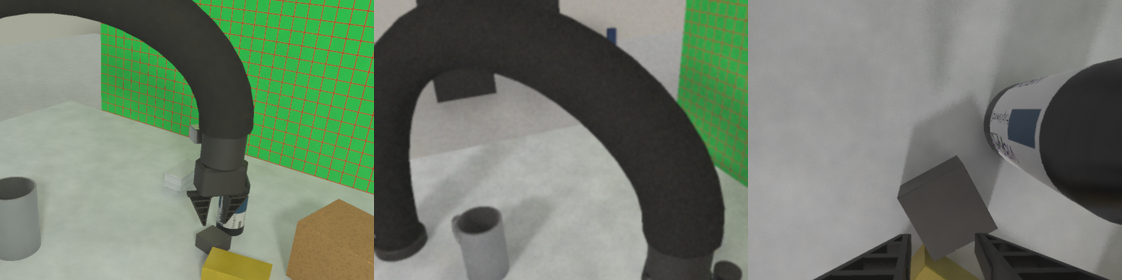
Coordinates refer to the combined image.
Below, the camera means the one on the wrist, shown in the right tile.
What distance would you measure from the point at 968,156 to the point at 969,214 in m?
0.036

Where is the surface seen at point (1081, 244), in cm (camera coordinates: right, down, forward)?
(9.3, 6.7, 17.4)

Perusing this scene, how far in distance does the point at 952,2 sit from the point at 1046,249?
0.161 metres

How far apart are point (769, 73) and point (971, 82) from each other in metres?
0.118

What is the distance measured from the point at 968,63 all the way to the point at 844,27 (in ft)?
0.244

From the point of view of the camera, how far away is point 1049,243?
173mm

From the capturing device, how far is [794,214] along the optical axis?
6.39 inches

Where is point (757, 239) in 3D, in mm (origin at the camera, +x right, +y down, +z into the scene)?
(-111, 63, 163)

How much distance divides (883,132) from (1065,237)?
13.2 cm

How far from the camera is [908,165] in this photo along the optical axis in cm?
16.3

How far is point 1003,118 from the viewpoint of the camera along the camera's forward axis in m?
0.124

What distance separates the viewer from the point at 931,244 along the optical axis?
0.143 m

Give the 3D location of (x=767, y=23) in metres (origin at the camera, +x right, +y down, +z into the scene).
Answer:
(-0.095, -0.066, 0.149)

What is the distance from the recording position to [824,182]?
16.1cm

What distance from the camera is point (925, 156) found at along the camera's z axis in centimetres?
16.2

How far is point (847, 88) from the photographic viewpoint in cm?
15.5

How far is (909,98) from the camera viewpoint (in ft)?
0.518
